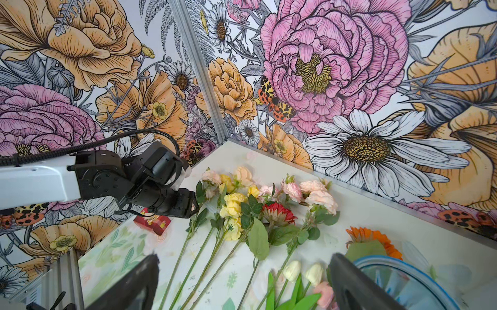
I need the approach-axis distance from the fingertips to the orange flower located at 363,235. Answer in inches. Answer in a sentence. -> Moving straight along its axis, the tool tip reaches the level of the orange flower located at 363,235 after 8.1 inches.
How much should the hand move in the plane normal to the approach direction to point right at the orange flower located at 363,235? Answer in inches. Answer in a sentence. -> The alignment correction needed for the orange flower located at 363,235 in the gripper frame is 9.9 inches to the right and 8.2 inches down.
